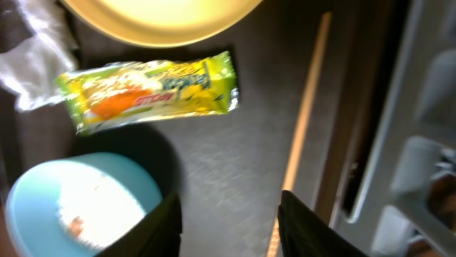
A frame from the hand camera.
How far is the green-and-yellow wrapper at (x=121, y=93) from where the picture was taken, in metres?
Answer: 0.179 m.
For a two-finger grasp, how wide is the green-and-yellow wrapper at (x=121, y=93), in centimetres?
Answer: 4.3 cm.
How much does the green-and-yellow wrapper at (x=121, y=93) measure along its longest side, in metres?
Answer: 0.135 m.
